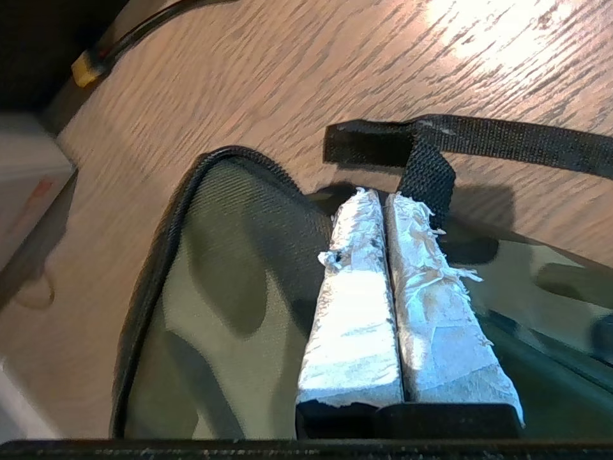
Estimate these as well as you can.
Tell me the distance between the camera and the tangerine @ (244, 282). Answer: I can't spot any tangerine.
I need to know: is pixel (511, 149) over 200 mm from the camera? Write 1 for yes and 0 for no. Answer: 1
How far is it from the black strap @ (543, 151) over to pixel (145, 65)? Answer: 321 mm
